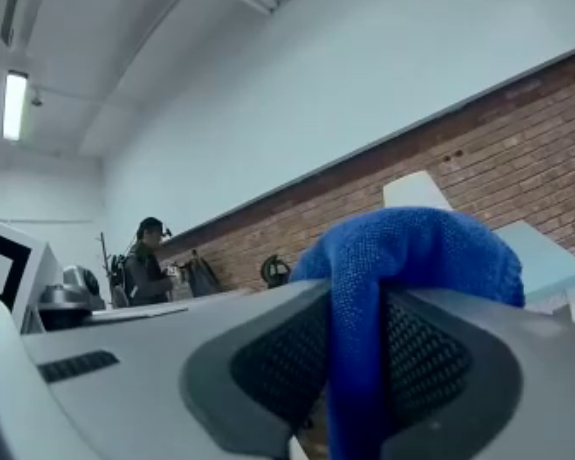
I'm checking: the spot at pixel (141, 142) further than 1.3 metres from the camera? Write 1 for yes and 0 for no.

1

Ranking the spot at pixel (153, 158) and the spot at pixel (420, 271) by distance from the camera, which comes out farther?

The spot at pixel (153, 158).

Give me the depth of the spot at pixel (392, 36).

~1.10 metres.

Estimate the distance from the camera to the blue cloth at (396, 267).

~0.09 metres.

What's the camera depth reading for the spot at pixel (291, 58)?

~1.55 metres.

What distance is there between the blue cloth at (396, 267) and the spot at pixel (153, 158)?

~3.26 metres.

